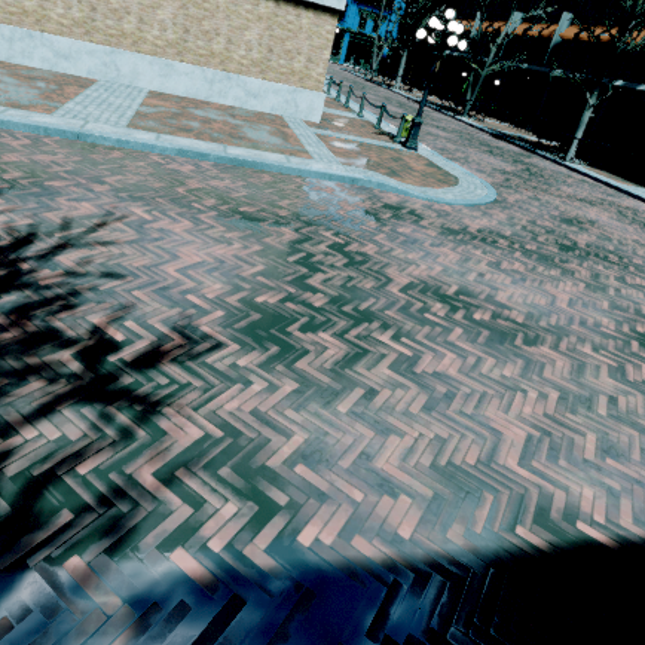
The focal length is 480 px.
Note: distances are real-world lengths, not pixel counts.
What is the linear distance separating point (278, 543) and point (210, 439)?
0.80 metres

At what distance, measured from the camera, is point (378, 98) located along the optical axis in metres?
27.0

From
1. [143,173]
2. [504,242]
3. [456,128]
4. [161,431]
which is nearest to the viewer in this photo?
[161,431]

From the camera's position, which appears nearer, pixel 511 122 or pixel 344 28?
pixel 511 122

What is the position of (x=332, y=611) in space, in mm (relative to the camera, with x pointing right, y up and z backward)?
(45, -1389, -2489)

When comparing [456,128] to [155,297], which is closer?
[155,297]

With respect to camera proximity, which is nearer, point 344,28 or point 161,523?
point 161,523

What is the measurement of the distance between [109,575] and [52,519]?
438 millimetres

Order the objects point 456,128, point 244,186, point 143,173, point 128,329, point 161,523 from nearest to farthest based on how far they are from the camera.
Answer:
point 161,523
point 128,329
point 143,173
point 244,186
point 456,128

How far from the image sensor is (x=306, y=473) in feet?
10.3

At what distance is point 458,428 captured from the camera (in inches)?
151

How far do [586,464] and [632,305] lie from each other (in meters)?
4.27

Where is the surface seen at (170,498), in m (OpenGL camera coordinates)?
(-0.85, -0.96, -2.77)

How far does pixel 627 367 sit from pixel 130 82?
43.3ft

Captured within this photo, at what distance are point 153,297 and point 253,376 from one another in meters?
1.34

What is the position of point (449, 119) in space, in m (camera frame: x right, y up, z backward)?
(7.11, 11.41, -25.58)

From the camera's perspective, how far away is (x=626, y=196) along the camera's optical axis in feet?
51.4

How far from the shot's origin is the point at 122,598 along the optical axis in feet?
7.60

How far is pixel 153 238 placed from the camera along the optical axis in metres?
5.36

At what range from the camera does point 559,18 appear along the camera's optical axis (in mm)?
27530

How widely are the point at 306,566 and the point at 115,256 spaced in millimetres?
3583

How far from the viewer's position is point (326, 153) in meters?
10.5

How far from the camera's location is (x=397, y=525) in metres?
2.98
